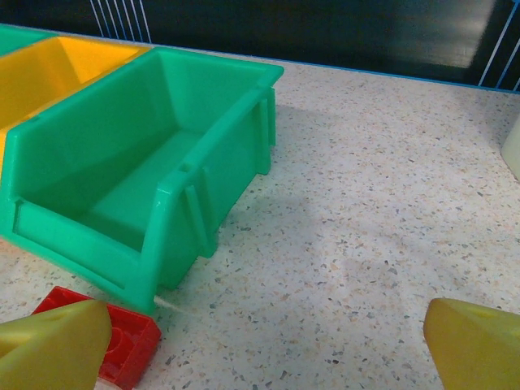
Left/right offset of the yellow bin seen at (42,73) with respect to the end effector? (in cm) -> Left: 21 centimetres.
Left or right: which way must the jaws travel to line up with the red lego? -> Left.
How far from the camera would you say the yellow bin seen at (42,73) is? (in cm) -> 30 centimetres.
